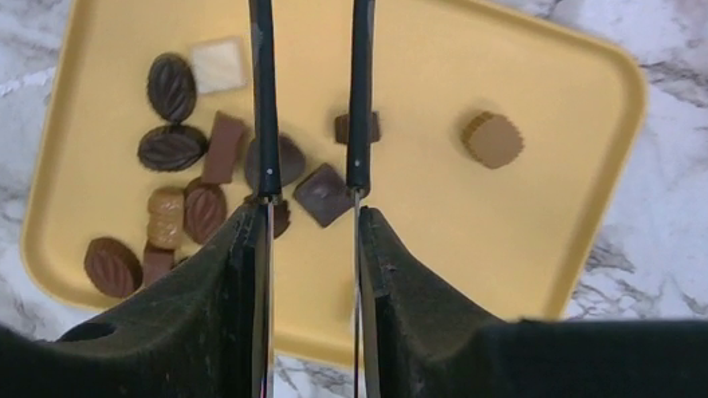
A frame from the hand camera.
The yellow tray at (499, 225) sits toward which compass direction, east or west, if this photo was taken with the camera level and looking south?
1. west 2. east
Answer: 1. west
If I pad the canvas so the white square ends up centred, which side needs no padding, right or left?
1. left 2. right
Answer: 2. right
